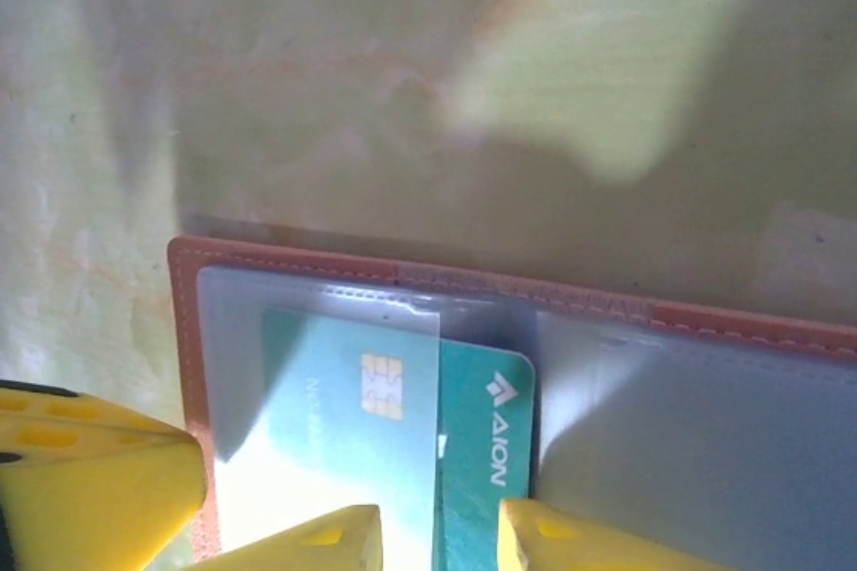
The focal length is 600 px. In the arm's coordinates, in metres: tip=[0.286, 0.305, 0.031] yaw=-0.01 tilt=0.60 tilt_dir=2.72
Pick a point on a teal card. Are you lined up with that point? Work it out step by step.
Teal card: at (479, 434)
Spot straight below the gripper: (476, 496)
Offset right in the picture ≈ 0.000 m
Offset up in the picture ≈ 0.012 m
Picture right, in the arm's axes = (cos(yaw), sin(yaw)) = (cos(-0.01), sin(-0.01)) = (1.000, -0.010)
Picture up, in the arm's axes = (-sin(yaw), cos(yaw)) = (0.010, 1.000)
Move = offset right × picture right + offset up × picture up = 0.000 × (1.000, -0.010) + 0.012 × (0.010, 1.000) = (0.000, 0.012) m
Target = tip + move = (0.286, 0.305) + (0.000, 0.012) = (0.286, 0.317) m
Length of the move = √(0.000² + 0.012²) = 0.012 m
Lined up (within 0.02 m)? 0.012 < 0.02, so yes
